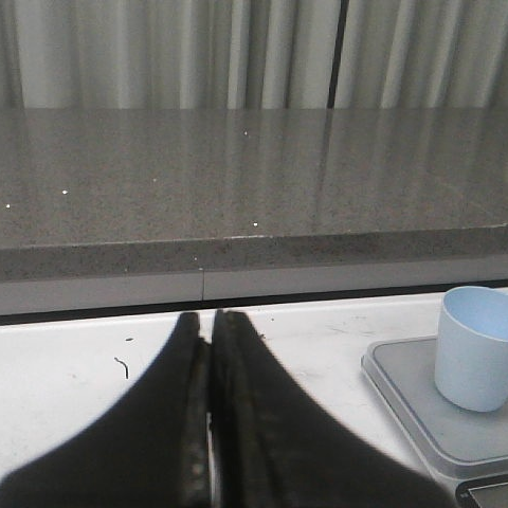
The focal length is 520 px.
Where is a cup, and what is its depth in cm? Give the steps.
Pixel: (488, 357)
Edge pixels: (477, 411), (497, 290)
Span in pixels = √((497 - 477)² + (411 - 290)²) = 123 px
Real span ≈ 10.2 cm
Depth = focal length × real span / span in pixels = 520 × 10.2 / 123 = 43.1 cm
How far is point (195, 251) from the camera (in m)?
0.58
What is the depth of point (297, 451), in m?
0.07
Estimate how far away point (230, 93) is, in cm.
116.1
